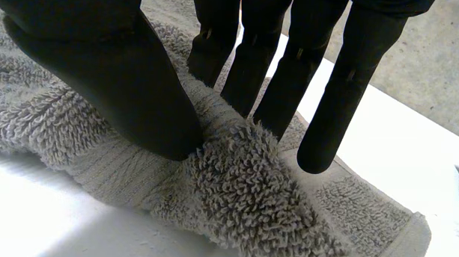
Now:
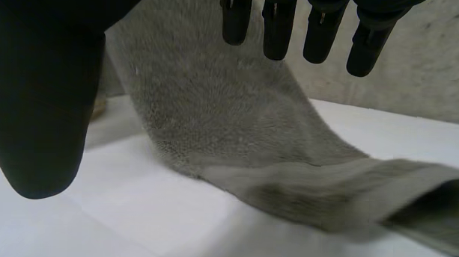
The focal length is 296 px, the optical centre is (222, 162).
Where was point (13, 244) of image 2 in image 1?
out of view
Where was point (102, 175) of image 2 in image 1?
out of view
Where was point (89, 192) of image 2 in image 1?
out of view
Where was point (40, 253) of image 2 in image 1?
out of view
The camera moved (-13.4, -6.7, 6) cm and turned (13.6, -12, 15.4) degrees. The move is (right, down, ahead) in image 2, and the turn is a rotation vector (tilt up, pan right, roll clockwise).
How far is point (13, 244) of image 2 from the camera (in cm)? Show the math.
In image 1: out of view, so can't triangulate
Depth: about 26.2 cm
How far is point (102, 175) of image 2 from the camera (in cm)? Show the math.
In image 1: out of view, so can't triangulate
Depth: about 35.2 cm
